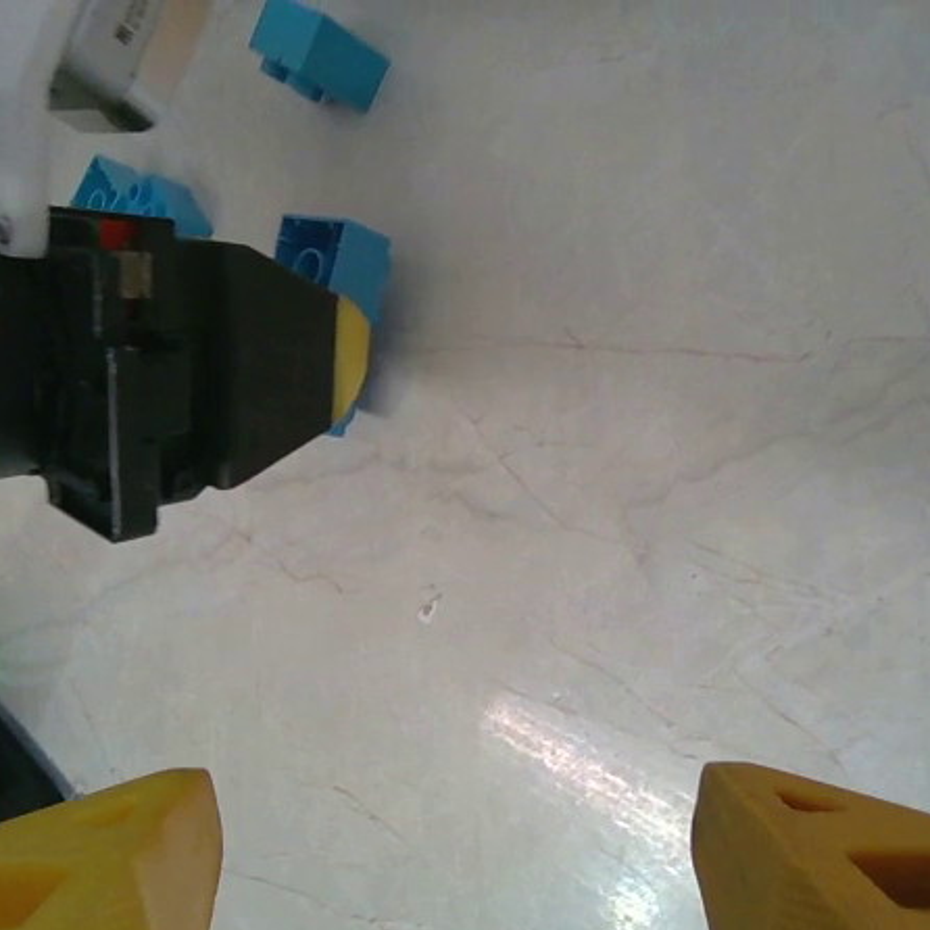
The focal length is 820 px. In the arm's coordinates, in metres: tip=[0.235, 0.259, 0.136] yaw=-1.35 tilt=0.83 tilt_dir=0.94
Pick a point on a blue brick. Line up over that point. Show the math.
Blue brick: at (309, 51)
Spot straight below the gripper: (761, 702)
Error right in the picture ≈ -0.117 m
Error up in the picture ≈ 0.199 m
Picture right, in the arm's axes = (cos(yaw), sin(yaw)) = (cos(-1.35), sin(-1.35)) = (0.219, -0.976)
Picture up, in the arm's axes = (-sin(yaw), cos(yaw)) = (0.976, 0.219)
Move = error right × picture right + error up × picture up = -0.117 × (0.219, -0.976) + 0.199 × (0.976, 0.219) = (0.169, 0.158) m
New position = tip + move = (0.235, 0.259) + (0.169, 0.158) = (0.404, 0.417) m
Length of the move = √(0.169² + 0.158²) = 0.231 m
Already lined up (within 0.02 m)? 0.231 ≥ 0.02, so no
